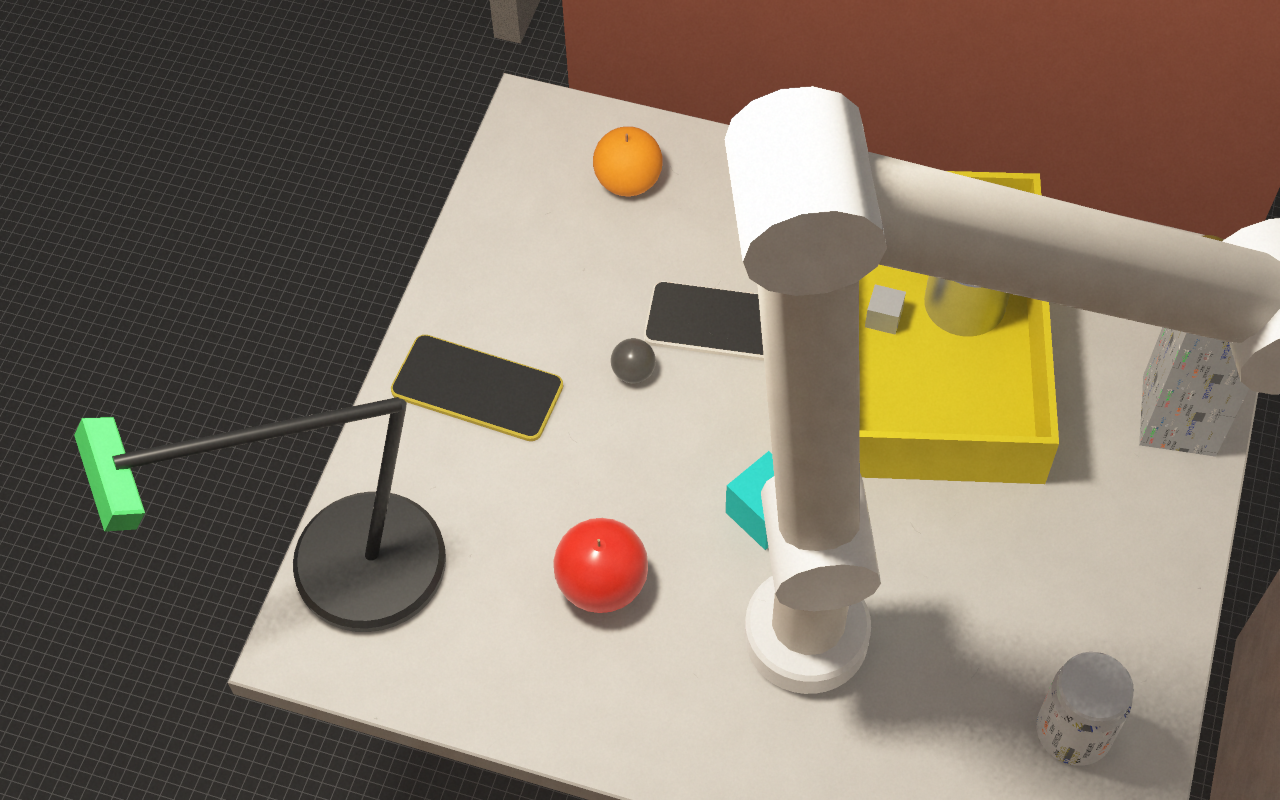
(1) Teleop here, how wide is the jar so I can set the jaws, in centimeters?
Solution: 6 cm.
(2) Please tell me the depth of the ball near (633,360) as seen from the camera. In centimeters, please.
Solution: 176 cm.
(3) When you look at this photo, can you tell me which of the two, the jar or the cube near (885,309), is positioned farther away from the camera that took it?
Solution: The cube.
